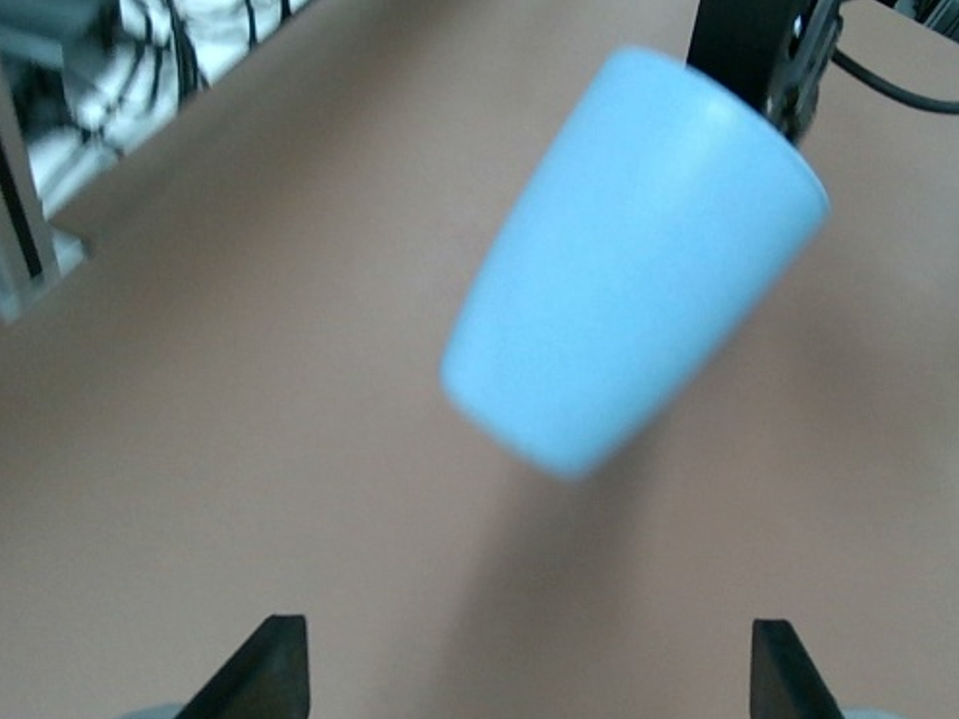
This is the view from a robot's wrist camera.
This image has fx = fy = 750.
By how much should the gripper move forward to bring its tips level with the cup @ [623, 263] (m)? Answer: 0.056 m
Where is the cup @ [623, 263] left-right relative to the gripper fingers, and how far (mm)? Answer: 22 mm right
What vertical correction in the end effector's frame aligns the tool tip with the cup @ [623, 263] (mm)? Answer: 82 mm up
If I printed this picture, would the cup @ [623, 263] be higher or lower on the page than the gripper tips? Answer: higher
